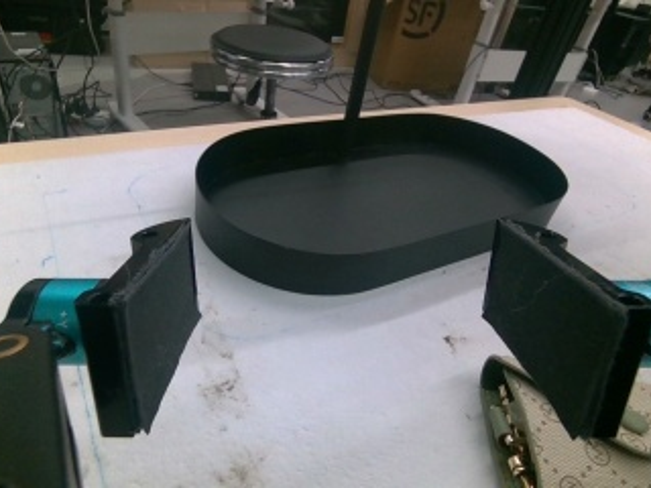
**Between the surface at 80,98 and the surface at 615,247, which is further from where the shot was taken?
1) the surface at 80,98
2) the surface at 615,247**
1

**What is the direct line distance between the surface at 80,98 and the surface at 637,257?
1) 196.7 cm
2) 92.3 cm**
1

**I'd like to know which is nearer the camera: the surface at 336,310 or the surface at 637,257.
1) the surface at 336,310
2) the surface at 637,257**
1

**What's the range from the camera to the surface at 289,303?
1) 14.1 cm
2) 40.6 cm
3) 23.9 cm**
3

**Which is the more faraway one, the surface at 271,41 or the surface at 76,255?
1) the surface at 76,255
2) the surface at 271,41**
2

